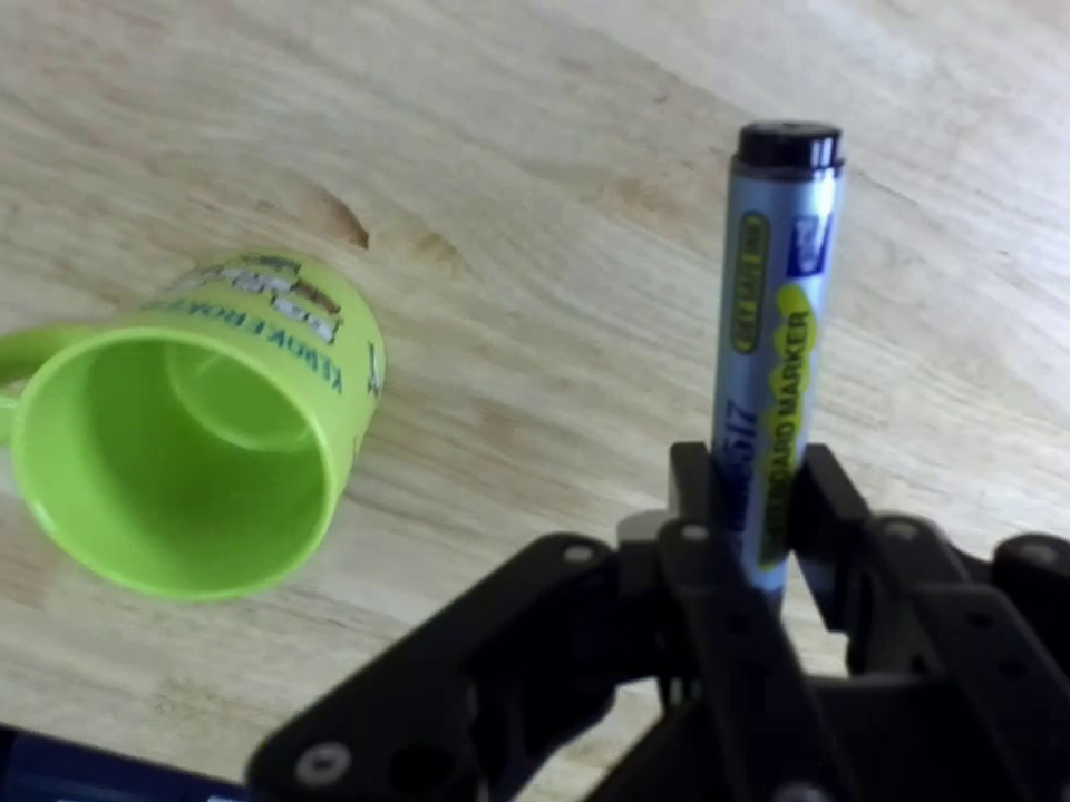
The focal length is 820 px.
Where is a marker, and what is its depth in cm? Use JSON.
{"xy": [785, 176], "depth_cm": 12.8}
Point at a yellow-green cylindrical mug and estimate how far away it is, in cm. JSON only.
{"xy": [185, 419], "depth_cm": 30.2}
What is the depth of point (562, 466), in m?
0.34
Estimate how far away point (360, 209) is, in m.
0.30
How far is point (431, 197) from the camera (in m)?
0.30
